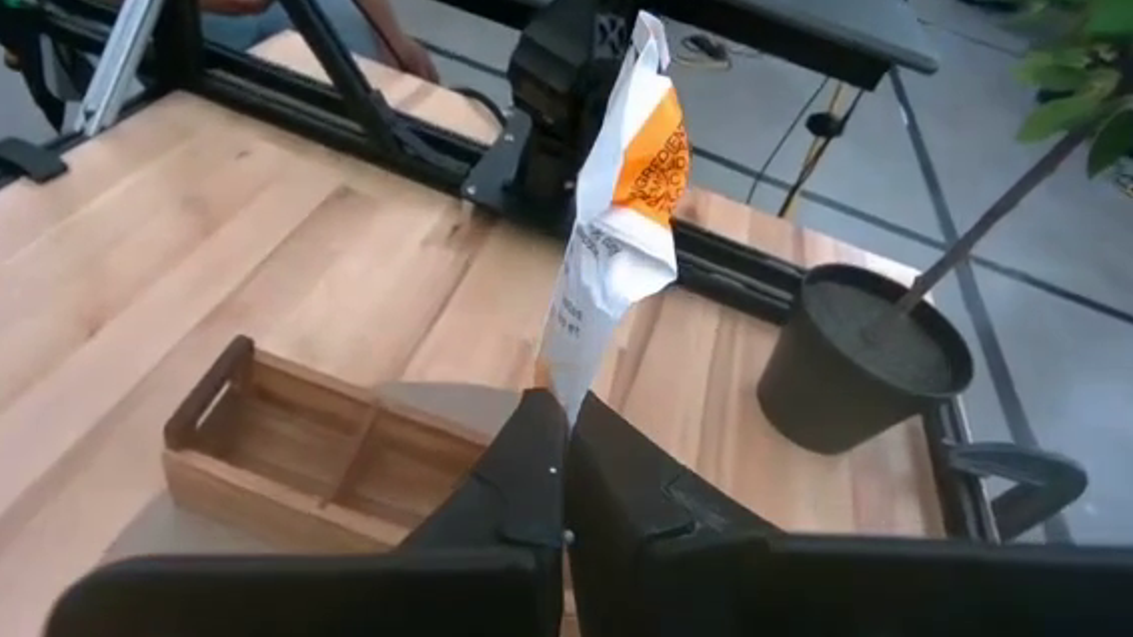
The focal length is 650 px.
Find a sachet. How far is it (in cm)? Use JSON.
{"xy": [621, 225], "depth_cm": 9.4}
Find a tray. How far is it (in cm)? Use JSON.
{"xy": [331, 453], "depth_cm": 37.5}
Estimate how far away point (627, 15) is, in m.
0.474
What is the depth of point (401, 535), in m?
0.309
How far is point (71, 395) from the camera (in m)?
0.375
